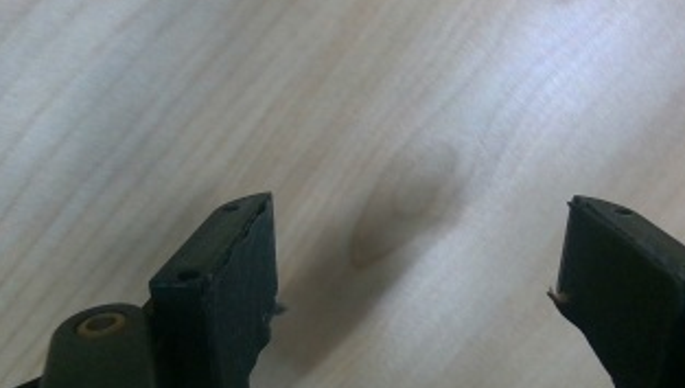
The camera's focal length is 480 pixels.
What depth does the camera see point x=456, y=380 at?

~14.7 cm

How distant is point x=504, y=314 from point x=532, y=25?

~8.8 cm

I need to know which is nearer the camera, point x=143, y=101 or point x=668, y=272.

point x=668, y=272

